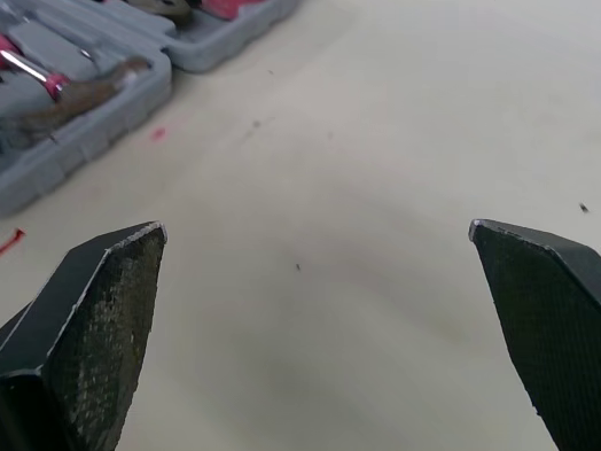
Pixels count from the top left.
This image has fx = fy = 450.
what depth is point <249, 68> at
In inches, please. No need to be exact. Answer: 10
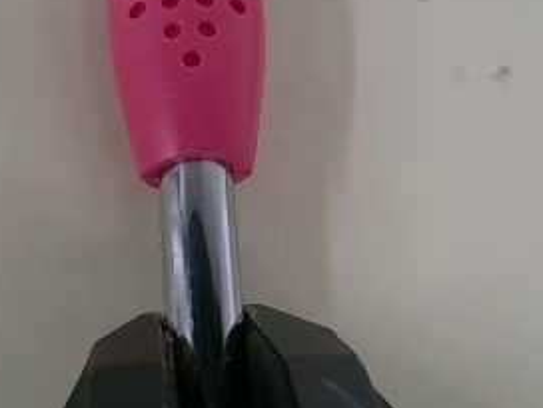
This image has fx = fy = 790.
what depth is point <126, 365> at
In inches, please. No need to be exact. Answer: 3
